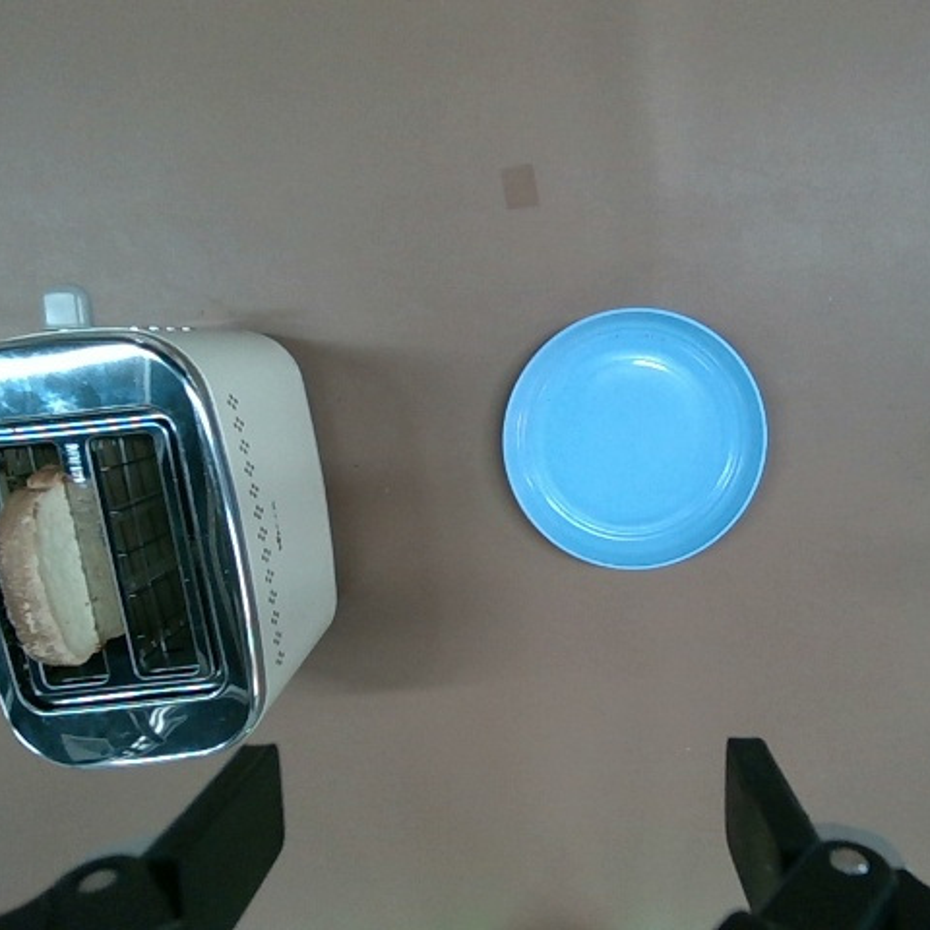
For a straight-on approach to the plate at column 634, row 425, shift the end effector 69 millimetres right and 62 millimetres up.
Aligning the TCP with the toaster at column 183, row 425 requires a shift to the left.
To be aimed dead at the toaster, I should move in my camera view up.
Along the gripper's pointing direction, the plate at column 634, row 425 lies ahead of the fingertips by 420 millimetres.
The estimated depth of the toaster from the camera is 396 millimetres.
